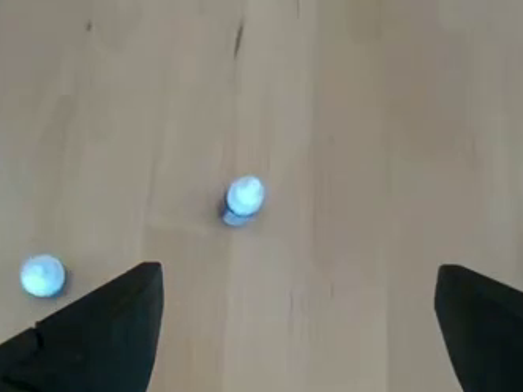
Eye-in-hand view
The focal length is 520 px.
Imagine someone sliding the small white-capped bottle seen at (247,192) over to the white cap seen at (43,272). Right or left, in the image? Left.
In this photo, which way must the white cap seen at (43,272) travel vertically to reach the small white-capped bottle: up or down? Up.
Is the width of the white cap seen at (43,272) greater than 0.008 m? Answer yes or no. Yes.
